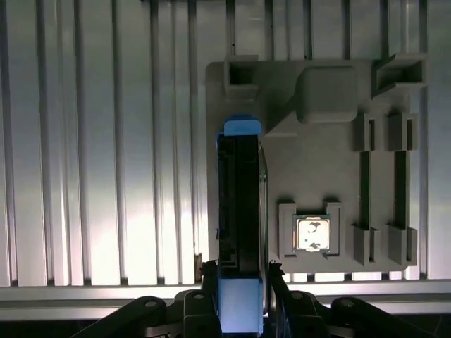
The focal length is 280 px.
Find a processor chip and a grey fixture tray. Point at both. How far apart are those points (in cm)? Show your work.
Processor chip: at (312, 234), depth ≈ 27.3 cm
Grey fixture tray: at (339, 136), depth ≈ 28.2 cm
Gap in the image plane ≈ 10.1 cm
Depth gap = 28.2 - 27.3 = 0.9 cm
Total distance = sqrt(gap in the image plane^2 + depth gap^2) = sqrt(10.1^2 + 0.9^2) = 10.1 cm
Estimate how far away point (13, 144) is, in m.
0.29
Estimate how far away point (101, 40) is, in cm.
28.7
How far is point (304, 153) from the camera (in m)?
0.28
